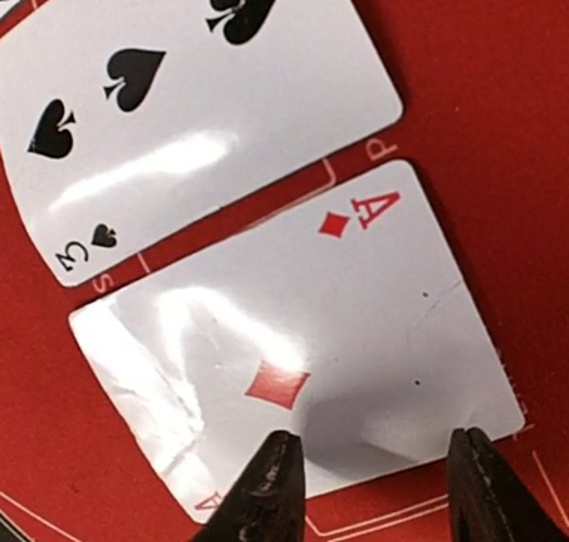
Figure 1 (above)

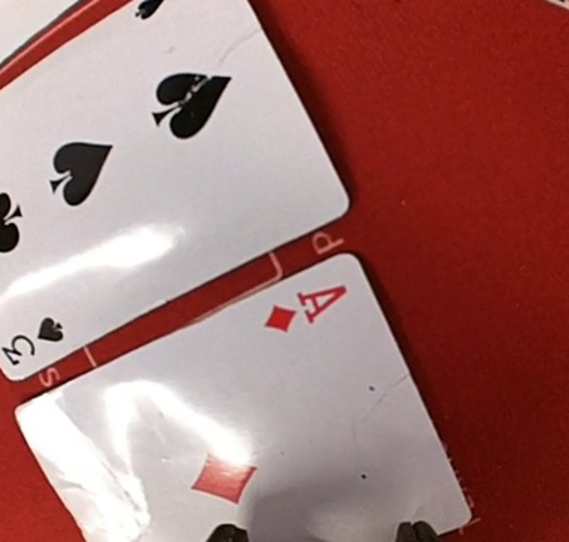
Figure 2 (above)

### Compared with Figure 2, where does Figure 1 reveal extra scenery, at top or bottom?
Bottom

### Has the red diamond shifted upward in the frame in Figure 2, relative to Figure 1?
No

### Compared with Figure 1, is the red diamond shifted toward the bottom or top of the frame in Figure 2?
Bottom

